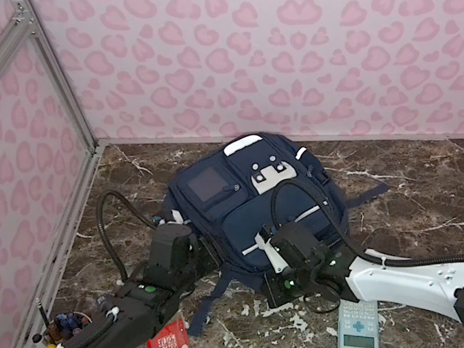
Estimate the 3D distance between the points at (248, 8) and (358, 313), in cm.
70.5
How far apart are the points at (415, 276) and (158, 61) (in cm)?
81.3
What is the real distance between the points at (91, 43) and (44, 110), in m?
0.202
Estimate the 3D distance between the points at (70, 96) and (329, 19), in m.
0.685
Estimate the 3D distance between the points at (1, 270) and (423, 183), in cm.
99.9
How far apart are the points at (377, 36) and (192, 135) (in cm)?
57.9
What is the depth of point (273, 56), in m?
1.064
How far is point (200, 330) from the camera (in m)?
0.885
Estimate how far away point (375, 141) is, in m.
1.227
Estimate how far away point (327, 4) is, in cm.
97.1
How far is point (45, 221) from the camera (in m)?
1.062
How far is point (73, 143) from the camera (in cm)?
120.6
